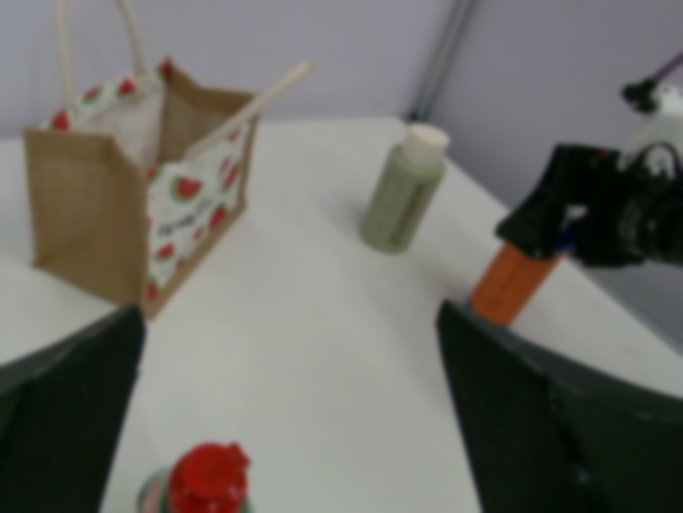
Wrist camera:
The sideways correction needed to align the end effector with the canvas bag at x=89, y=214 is 18 cm left.
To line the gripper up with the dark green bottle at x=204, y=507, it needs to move 3 cm left.
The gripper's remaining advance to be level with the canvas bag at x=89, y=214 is 22 cm.
